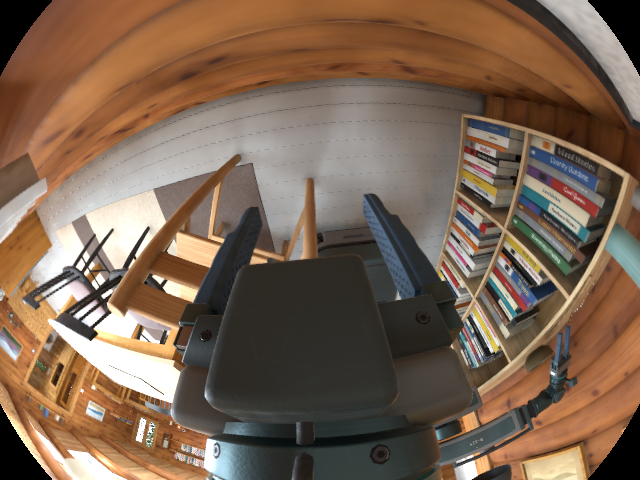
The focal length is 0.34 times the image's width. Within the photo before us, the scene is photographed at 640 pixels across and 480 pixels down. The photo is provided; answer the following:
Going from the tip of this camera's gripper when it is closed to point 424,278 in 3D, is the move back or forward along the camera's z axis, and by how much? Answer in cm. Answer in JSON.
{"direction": "back", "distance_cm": 8.5}

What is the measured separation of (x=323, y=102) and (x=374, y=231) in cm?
88.2

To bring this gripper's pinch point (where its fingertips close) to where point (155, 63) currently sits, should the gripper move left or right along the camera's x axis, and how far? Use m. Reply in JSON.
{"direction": "left", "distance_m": 0.225}

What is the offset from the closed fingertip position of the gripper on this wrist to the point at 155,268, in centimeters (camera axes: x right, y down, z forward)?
(-31.1, 7.9, 16.6)

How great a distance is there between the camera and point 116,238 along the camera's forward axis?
3.589 feet

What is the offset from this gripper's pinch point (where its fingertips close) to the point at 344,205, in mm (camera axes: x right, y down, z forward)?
(131, -150, 915)

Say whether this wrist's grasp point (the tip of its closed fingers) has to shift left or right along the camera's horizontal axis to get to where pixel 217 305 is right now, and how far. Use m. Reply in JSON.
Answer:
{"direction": "left", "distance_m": 0.037}

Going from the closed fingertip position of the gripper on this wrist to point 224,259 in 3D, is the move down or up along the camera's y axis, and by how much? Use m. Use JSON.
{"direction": "down", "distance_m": 0.034}

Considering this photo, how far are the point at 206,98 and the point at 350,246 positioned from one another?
894 mm

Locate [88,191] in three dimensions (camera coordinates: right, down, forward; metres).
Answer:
(-1.639, -0.343, 0.869)

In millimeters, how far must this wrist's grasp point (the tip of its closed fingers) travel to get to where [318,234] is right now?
936

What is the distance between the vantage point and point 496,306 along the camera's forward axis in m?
0.625

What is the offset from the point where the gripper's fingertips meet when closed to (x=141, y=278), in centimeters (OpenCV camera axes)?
(-32.3, 9.5, 13.4)

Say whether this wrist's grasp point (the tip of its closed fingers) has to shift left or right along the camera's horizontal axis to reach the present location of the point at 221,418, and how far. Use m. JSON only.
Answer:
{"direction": "left", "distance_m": 0.017}

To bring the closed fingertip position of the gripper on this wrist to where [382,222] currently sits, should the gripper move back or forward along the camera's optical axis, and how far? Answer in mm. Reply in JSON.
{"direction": "back", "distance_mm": 43}

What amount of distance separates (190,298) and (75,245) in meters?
1.920

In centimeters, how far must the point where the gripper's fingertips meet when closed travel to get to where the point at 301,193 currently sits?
89.6

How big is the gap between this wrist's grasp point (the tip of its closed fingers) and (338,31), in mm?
321

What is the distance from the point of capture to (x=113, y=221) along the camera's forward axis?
1.018 metres

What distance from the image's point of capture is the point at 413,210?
1.112 metres
